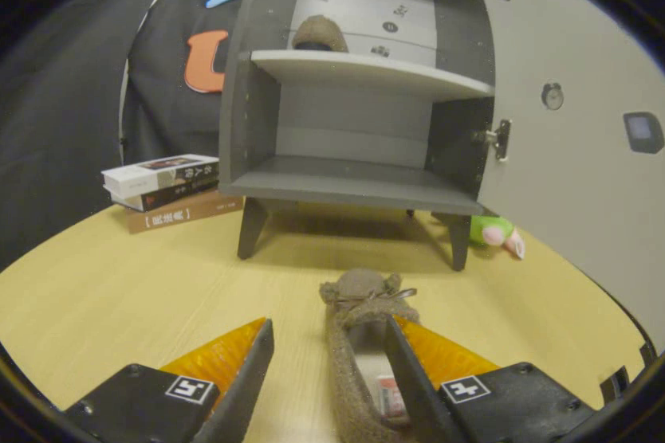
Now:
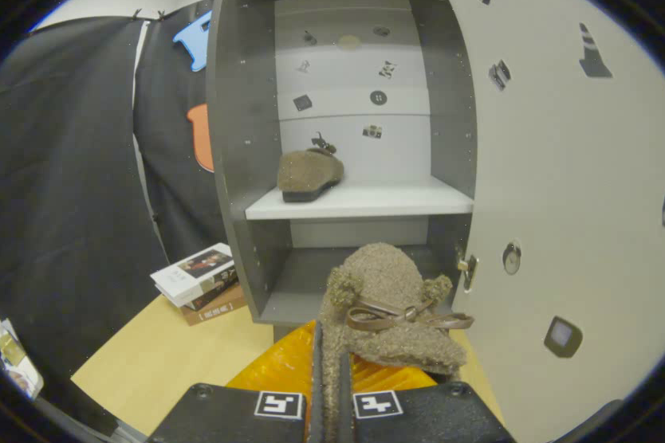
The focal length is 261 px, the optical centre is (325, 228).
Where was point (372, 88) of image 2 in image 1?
[386, 20]
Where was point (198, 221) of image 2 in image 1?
[167, 140]
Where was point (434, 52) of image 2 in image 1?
[445, 7]
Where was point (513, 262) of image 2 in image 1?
[555, 97]
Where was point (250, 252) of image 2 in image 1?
[241, 101]
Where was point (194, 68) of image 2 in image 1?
[209, 5]
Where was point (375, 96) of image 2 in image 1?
[387, 25]
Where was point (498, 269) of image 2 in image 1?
[539, 113]
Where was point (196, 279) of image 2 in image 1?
[154, 171]
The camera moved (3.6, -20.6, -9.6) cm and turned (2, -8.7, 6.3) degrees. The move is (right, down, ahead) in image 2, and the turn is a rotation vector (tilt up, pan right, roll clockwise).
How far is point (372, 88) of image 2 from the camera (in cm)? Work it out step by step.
Same point in image 1: (386, 20)
Lens distortion: too large to triangulate
Depth ≈ 49.5 cm
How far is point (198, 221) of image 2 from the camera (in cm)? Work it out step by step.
Same point in image 1: (167, 140)
Lens distortion: too large to triangulate
Depth ≈ 91.6 cm
